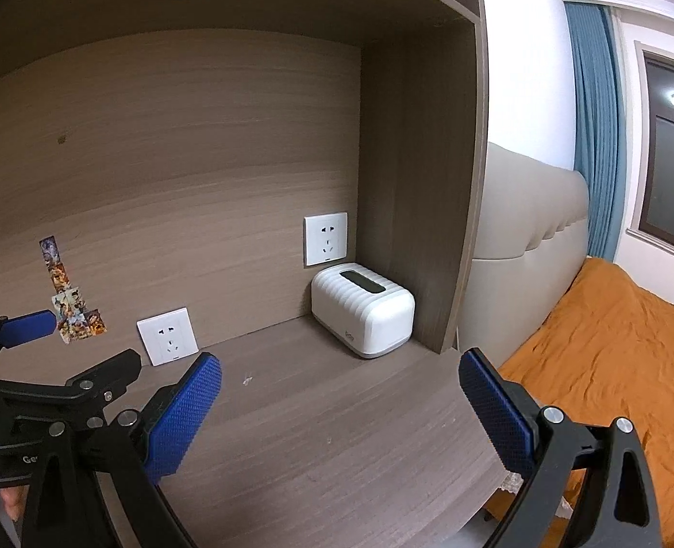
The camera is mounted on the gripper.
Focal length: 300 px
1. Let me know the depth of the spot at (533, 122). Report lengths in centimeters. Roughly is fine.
98 cm, roughly.
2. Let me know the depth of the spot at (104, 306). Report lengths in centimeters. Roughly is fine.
33 cm, roughly.
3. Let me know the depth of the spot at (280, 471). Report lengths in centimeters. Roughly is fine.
27 cm, roughly.
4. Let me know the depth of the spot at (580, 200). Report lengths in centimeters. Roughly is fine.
118 cm, roughly.
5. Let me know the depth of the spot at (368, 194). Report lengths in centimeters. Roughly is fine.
50 cm, roughly.
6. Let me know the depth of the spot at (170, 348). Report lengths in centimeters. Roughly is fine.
41 cm, roughly.
